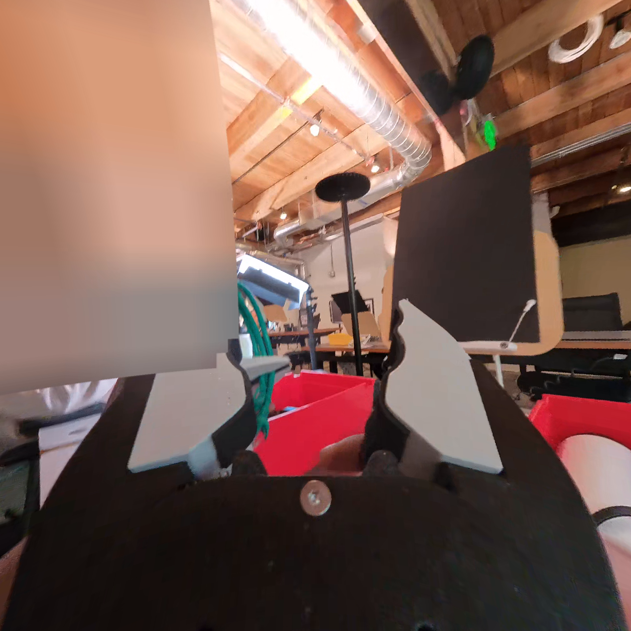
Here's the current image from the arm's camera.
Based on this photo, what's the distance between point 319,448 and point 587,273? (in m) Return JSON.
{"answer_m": 6.76}

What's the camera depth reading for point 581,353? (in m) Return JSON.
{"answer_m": 1.34}

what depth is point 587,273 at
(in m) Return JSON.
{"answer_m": 4.87}

